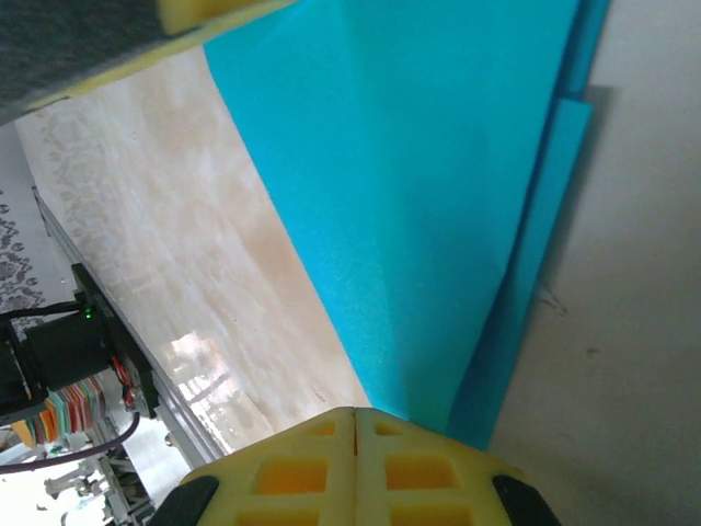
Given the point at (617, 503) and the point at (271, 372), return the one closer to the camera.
the point at (617, 503)
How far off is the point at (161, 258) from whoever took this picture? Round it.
22 cm
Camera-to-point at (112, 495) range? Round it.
331 cm
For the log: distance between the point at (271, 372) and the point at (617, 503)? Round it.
11 cm
